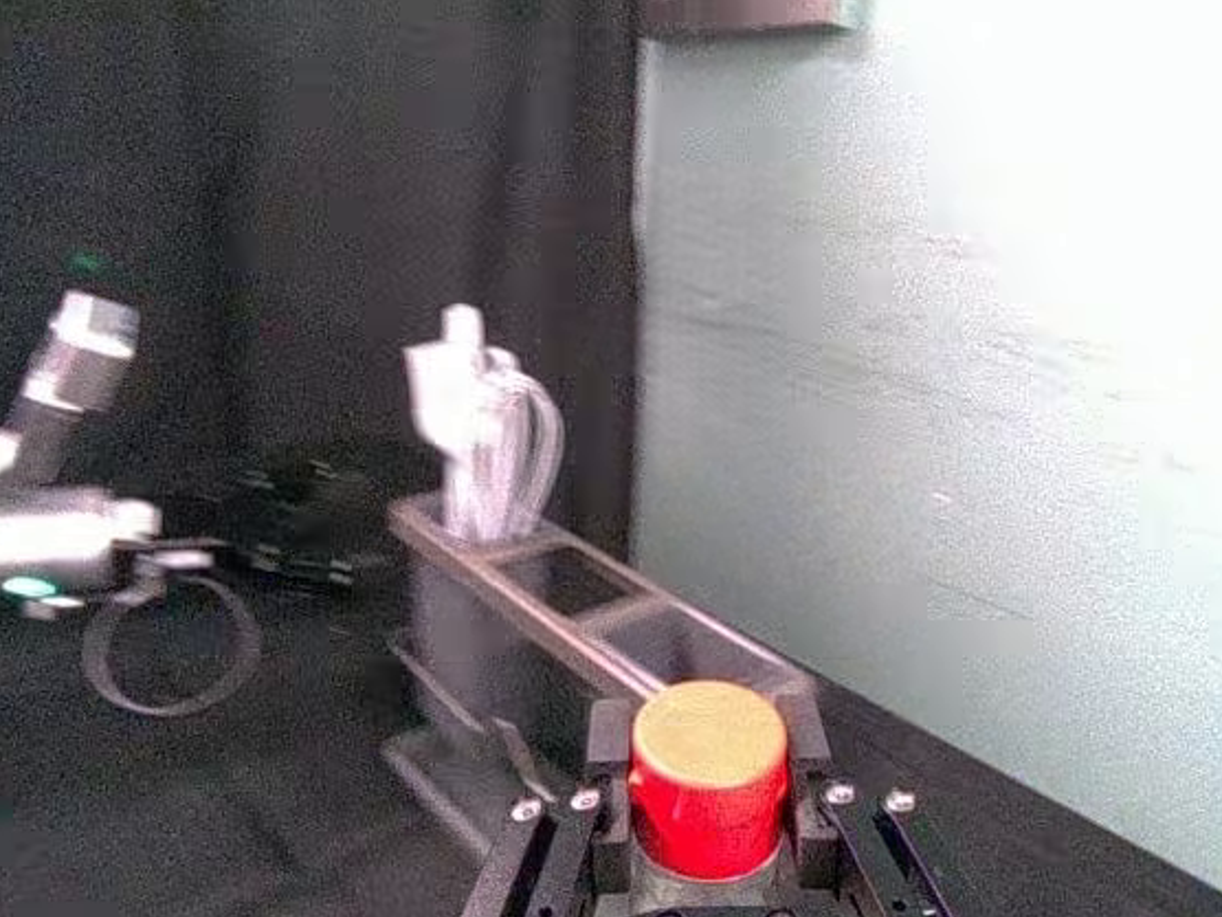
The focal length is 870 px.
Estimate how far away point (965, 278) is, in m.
0.795
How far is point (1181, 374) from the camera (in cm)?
68.3
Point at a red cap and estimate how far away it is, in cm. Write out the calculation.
Position in the image: (706, 739)
Opposite edges: (631, 780), (785, 780)
Size in the image = 785 − 631 = 154 px
Actual size ≈ 2.4 cm
Depth = focal length × actual size / size in the image = 870 × 2.4 / 154 = 13.6 cm
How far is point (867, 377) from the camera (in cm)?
88.6
